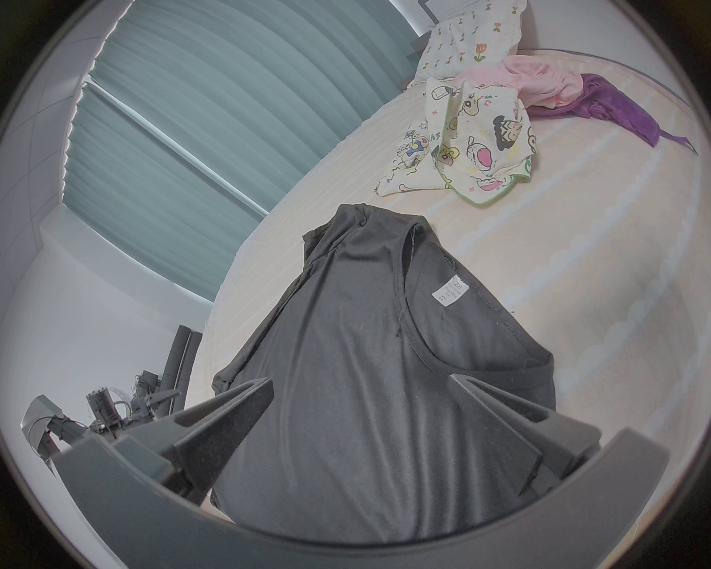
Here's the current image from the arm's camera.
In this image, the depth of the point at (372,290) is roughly 0.23 m.
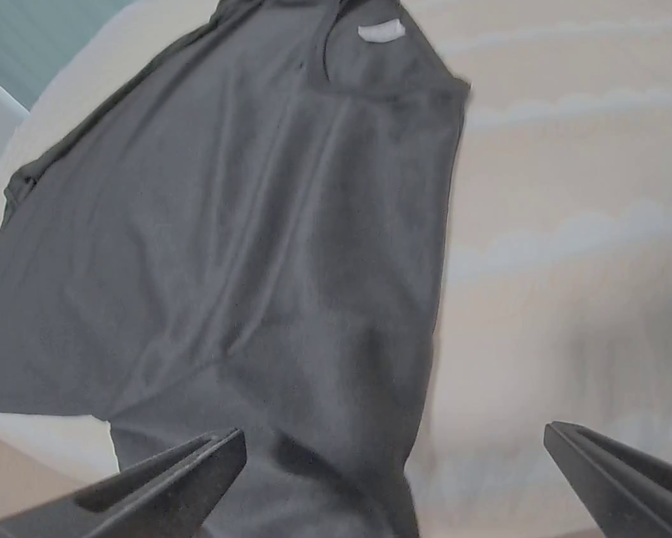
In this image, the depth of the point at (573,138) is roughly 0.12 m.
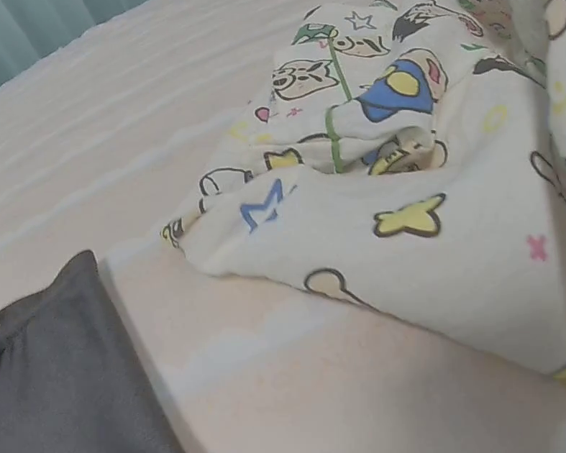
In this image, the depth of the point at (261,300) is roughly 0.13 m.
